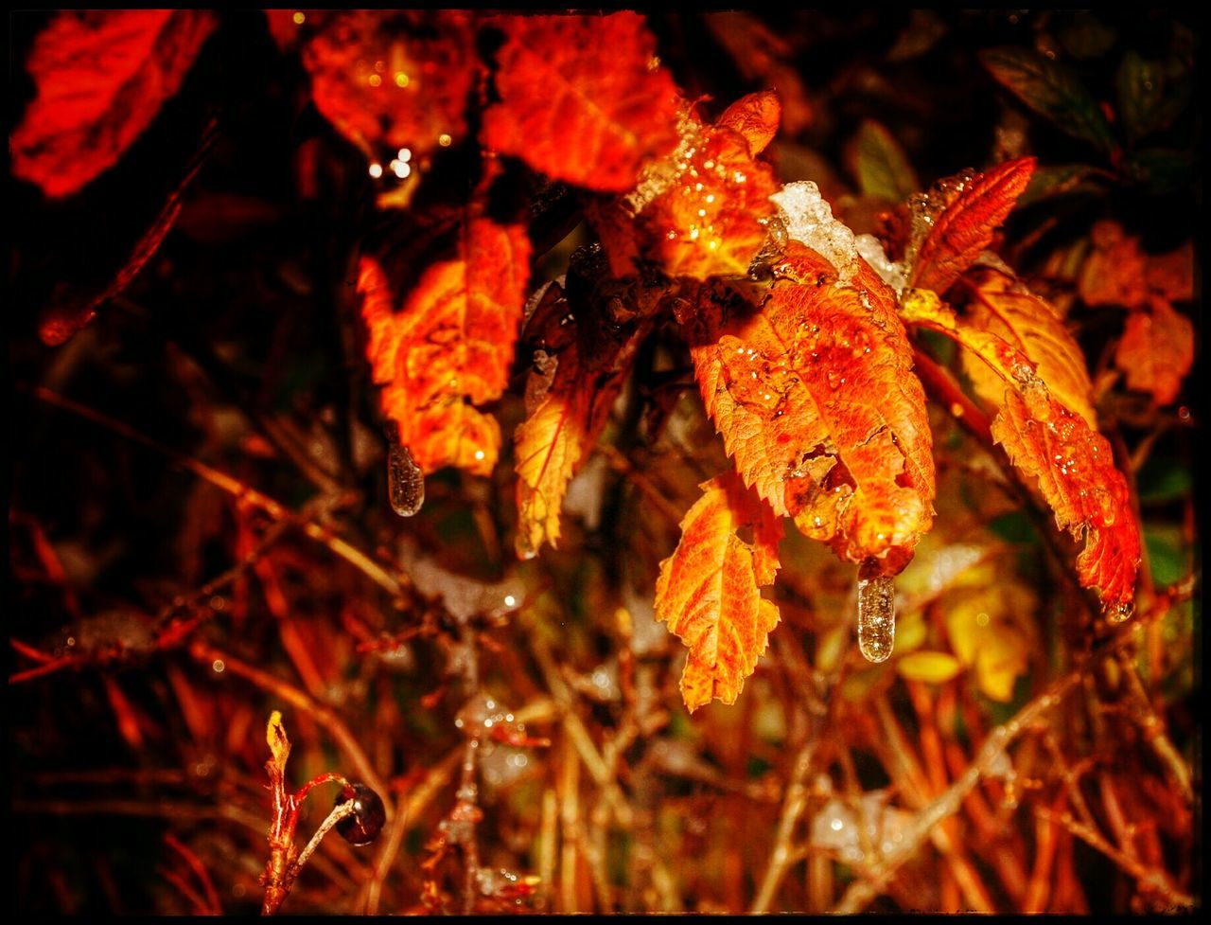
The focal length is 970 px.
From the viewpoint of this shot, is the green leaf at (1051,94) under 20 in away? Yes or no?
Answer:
yes
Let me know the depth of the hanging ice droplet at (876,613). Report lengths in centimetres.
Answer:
14.4
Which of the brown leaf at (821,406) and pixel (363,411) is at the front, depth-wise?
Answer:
brown leaf at (821,406)
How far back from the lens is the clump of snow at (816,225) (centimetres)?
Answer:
14.3
